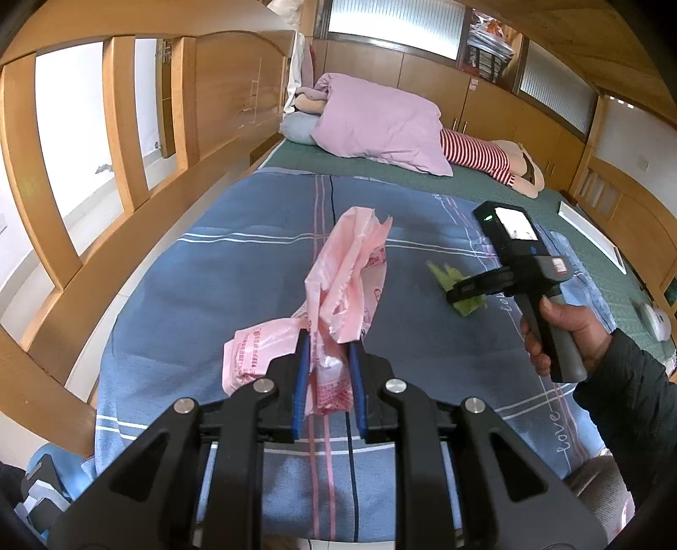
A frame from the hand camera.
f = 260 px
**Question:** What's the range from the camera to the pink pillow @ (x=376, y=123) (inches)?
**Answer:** 29.6

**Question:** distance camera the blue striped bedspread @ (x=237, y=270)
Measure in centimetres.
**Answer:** 34.3

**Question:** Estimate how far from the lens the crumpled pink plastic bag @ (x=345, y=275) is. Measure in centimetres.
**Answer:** 13.4

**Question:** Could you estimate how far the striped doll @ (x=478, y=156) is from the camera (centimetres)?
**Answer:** 90.7

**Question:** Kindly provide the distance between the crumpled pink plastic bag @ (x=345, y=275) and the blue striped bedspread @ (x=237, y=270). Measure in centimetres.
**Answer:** 24.8

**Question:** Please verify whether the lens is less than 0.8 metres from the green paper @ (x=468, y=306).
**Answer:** yes

